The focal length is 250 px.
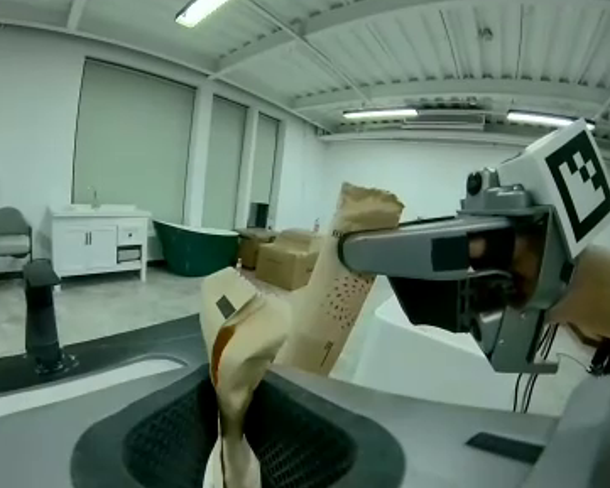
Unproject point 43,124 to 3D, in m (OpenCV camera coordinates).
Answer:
(-2.713, -1.357, 1.661)

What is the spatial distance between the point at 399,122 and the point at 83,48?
17.831 feet

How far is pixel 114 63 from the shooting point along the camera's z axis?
2.180 m

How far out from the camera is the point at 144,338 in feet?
1.506

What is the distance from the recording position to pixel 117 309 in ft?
6.147

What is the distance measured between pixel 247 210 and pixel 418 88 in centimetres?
343.7

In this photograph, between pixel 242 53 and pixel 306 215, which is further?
pixel 306 215

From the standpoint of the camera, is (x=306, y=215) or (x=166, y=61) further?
(x=306, y=215)

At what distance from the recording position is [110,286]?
2.241 m

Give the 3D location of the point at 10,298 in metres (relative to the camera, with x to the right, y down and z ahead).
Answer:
(-2.675, 0.545, 1.355)

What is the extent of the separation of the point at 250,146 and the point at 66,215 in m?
3.256

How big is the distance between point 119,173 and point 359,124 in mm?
4901

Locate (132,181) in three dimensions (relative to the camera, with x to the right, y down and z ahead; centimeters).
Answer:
(-221.1, -84.7, 277.8)

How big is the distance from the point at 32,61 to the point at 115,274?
2.766 meters

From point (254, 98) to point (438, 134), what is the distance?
11.392 feet

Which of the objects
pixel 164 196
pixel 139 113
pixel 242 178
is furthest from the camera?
pixel 242 178

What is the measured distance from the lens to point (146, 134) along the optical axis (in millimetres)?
2796

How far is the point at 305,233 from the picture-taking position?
153.29 inches

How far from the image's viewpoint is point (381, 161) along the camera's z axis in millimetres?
5454

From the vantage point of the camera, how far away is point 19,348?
3.174 feet

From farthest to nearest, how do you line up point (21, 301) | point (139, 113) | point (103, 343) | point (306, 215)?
point (306, 215) > point (139, 113) > point (21, 301) > point (103, 343)

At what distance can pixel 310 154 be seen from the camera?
18.469 feet

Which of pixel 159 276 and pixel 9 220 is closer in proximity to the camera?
pixel 9 220
